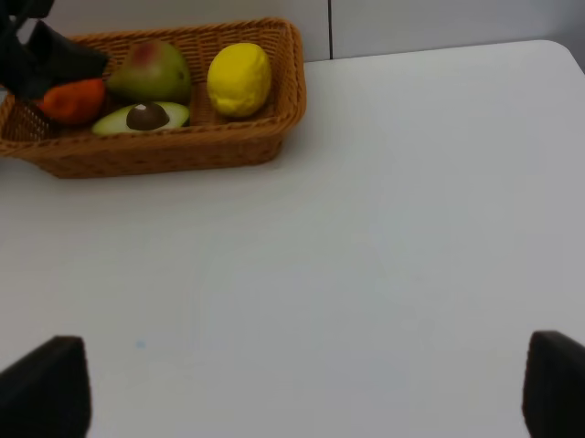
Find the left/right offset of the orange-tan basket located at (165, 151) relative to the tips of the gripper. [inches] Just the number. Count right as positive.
-4.7

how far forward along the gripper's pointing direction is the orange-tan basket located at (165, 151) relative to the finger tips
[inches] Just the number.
16.0

